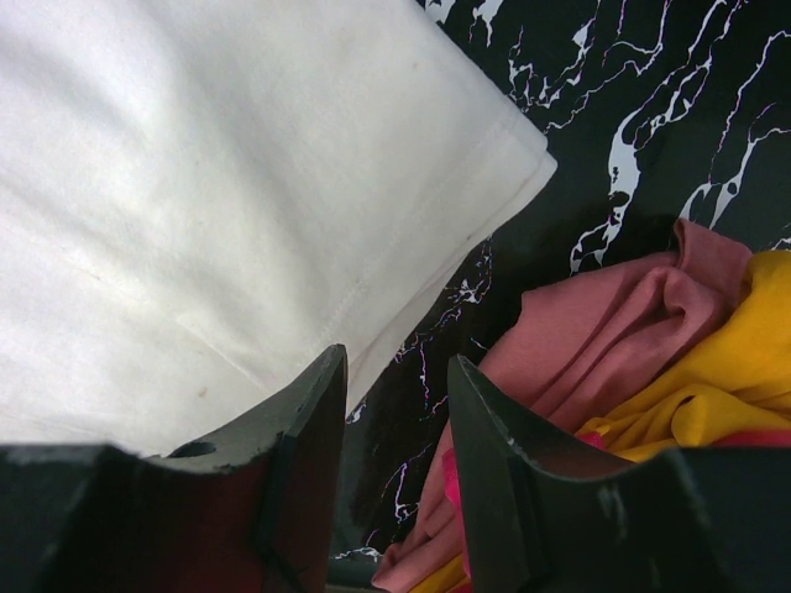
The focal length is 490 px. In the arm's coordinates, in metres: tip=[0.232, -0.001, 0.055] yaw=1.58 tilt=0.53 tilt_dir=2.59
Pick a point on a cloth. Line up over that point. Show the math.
Cloth: at (249, 184)
Where the gripper would land: (360, 304)
Offset right in the picture ≈ -0.036 m
Offset up in the picture ≈ 0.049 m
Picture right, in the arm's axes = (cos(yaw), sin(yaw)) = (cos(1.58), sin(1.58)) = (-0.009, 1.000)
Picture up, in the arm's axes = (-sin(yaw), cos(yaw)) = (-1.000, -0.009)
Move = offset right × picture right + offset up × picture up = -0.036 × (-0.009, 1.000) + 0.049 × (-1.000, -0.009) = (-0.049, -0.036) m
New position = tip + move = (0.232, -0.001) + (-0.049, -0.036) = (0.183, -0.037) m
Distance to move = √((-0.049)² + (-0.036)²) = 0.061 m
Lined up before the move (within 0.02 m)? 0.061 ≥ 0.02, so no
